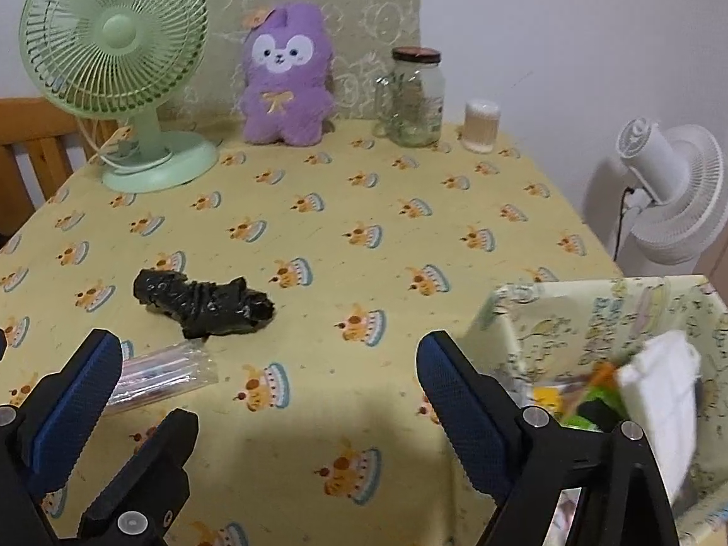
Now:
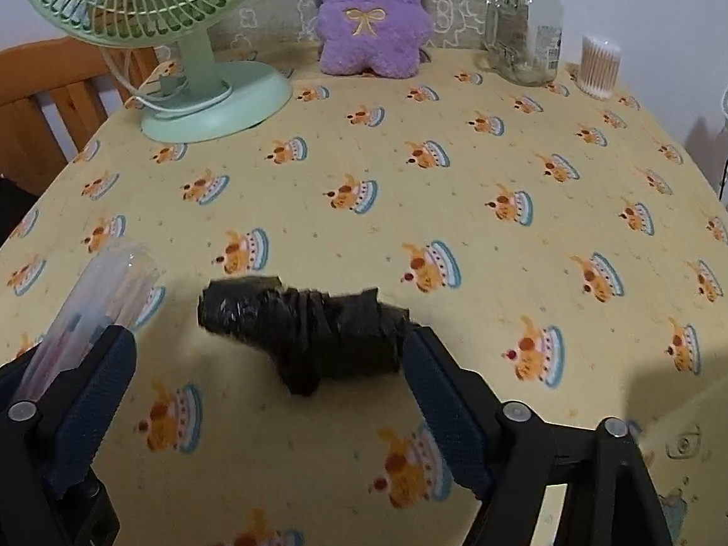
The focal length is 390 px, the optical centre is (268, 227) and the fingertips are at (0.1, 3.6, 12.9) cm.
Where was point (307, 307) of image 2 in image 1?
[199, 288]
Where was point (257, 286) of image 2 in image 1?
[170, 273]
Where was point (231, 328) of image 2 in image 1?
[151, 294]
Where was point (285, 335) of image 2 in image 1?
[183, 300]
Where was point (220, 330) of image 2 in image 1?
[145, 298]
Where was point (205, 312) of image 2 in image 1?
[137, 286]
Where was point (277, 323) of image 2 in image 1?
[179, 292]
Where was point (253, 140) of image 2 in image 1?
[184, 193]
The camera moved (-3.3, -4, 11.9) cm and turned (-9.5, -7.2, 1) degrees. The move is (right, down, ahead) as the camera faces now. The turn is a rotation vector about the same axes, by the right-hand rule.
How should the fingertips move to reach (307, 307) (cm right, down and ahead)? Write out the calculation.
Same point in image 1: (199, 288)
Lens distortion: small
Corrected for the turn = (199, 288) rotated by (9.5, 7.2, -1) degrees = (250, 223)
Shift in y = 223 - 307 = -84 px
Pixels from centre = 223 - 227 = -4 px
Depth = (focal length * move down - pixels from centre * move ahead) / shift = (390 * (-4) - (-4) * 11.9) / (-84) = (-1560 - (-47.6)) / (-84) = -1512.4 / (-84) = 18.0 cm
Right of the camera = (x - centre x) * depth / focal length = (307 - 268) * 18.0 / 390 = 1.8 cm
Down from the camera = (y - centre y) * depth / focal length = (307 - 227) * 18.0 / 390 = 3.7 cm
Offset = (right, down, depth) - fingertips = (1.8, 3.7, 18.0) - (0.1, 3.6, 12.9) = (1.7, 0.1, 5.1) cm
Between the fingers? no
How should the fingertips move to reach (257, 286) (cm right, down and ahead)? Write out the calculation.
Same point in image 1: (170, 273)
Lens distortion: small
Corrected for the turn = (170, 273) rotated by (9.5, 7.2, -1) degrees = (222, 209)
Shift in y = 209 - 286 = -77 px
Pixels from centre = 209 - 227 = -18 px
Depth = (focal length * move down - pixels from centre * move ahead) / shift = (390 * (-4) - (-18) * 11.9) / (-77) = (-1560 - (-214.2)) / (-77) = -1345.8 / (-77) = 17.5 cm
Right of the camera = (x - centre x) * depth / focal length = (257 - 268) * 17.5 / 390 = -0.5 cm
Down from the camera = (y - centre y) * depth / focal length = (286 - 227) * 17.5 / 390 = 2.6 cm
Offset = (right, down, depth) - fingertips = (-0.5, 2.6, 17.5) - (0.1, 3.6, 12.9) = (-0.6, -1.0, 4.6) cm
Between the fingers? no
